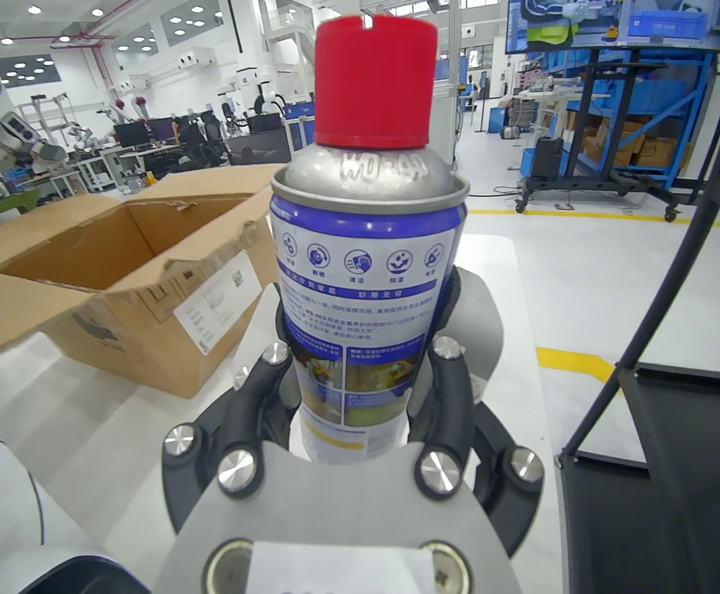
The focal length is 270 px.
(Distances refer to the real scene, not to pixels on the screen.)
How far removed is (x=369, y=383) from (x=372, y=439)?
0.125 ft

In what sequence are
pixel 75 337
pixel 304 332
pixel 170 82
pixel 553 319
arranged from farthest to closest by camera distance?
pixel 170 82 → pixel 553 319 → pixel 75 337 → pixel 304 332

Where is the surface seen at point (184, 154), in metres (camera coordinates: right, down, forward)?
(-2.598, -2.112, 4.092)

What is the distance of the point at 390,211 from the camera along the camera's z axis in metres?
0.066

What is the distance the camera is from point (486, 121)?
510.6cm

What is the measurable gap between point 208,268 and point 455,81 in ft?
11.311

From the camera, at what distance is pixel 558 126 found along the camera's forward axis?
83.28 inches

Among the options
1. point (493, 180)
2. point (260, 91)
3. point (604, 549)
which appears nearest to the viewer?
point (604, 549)

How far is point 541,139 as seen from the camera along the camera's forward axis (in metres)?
1.912

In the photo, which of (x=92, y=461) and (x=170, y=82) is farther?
(x=170, y=82)

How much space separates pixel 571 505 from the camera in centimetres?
58.8

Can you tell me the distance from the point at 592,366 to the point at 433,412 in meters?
1.244

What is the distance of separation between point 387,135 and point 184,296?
11.45 inches

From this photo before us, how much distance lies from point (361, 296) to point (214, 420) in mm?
57

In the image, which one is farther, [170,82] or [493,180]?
[170,82]

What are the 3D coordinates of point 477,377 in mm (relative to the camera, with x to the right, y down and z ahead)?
(41, 28, 85)

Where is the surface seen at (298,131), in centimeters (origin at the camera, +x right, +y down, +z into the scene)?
(-70.3, -213.0, 356.6)

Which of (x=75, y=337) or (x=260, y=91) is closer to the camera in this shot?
(x=75, y=337)

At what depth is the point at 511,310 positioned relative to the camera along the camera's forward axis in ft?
1.143

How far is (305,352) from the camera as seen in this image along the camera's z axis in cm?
9.7

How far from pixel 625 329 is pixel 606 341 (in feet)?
0.443

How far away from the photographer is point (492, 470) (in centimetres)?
7.0

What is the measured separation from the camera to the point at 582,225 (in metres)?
1.739
